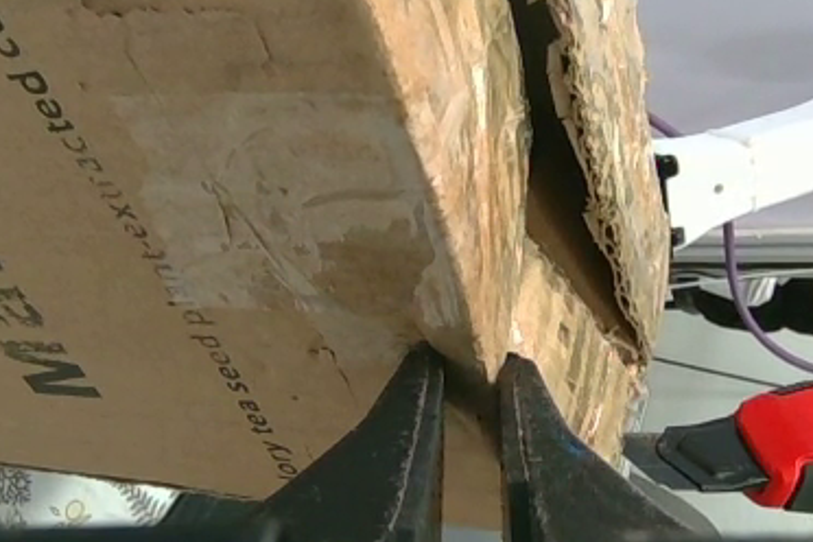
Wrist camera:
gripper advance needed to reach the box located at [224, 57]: 0.7 centimeters
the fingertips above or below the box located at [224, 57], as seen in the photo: below
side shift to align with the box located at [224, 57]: left 3.1 centimeters
